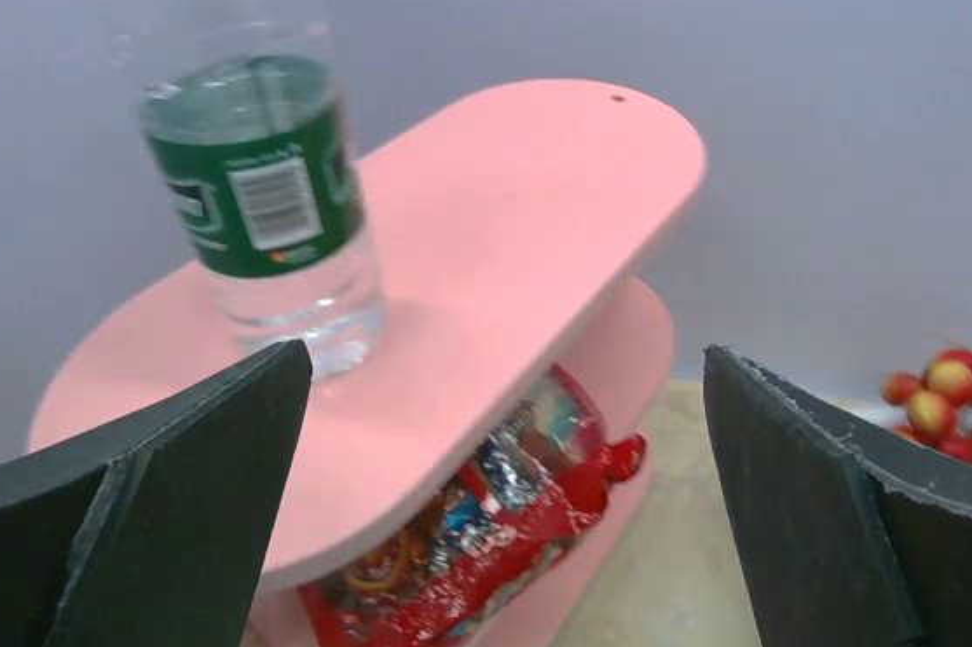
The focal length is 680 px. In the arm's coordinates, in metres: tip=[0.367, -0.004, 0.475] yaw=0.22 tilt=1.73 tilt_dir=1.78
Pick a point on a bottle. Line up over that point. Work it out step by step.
Bottle: at (253, 175)
Going straight down, the gripper lands at: (521, 589)
Offset right in the picture ~ -0.082 m
Offset up in the picture ~ 0.082 m
Picture right, in the arm's axes = (cos(yaw), sin(yaw)) = (cos(0.22), sin(0.22)) = (0.976, 0.218)
Picture up, in the arm's axes = (-sin(yaw), cos(yaw)) = (-0.218, 0.976)
Move = offset right * picture right + offset up * picture up = -0.082 * (0.976, 0.218) + 0.082 * (-0.218, 0.976) = (-0.098, 0.062) m
Goal = tip + move = (0.367, -0.004) + (-0.098, 0.062) = (0.269, 0.058) m
Distance to move = sqrt((-0.098)**2 + 0.062**2) = 0.116 m
Already lined up (within 0.02 m)? 0.116 >= 0.02, so no
